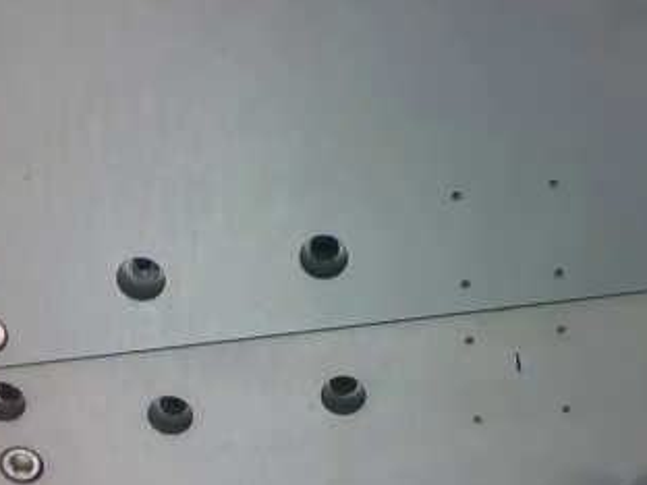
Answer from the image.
Estimate the camera's range to the spot at pixel (214, 438). Answer in a sentence.
The z-distance from the camera to the spot at pixel (214, 438) is 50.8 cm.

Guess how far the spot at pixel (345, 471) is from the lens. Answer in a sentence.
The camera sees the spot at pixel (345, 471) at a depth of 51.3 cm.

Find a grey metal worktop. Give the pixel, then the depth in centimetres.
(227, 19), 44.3 cm

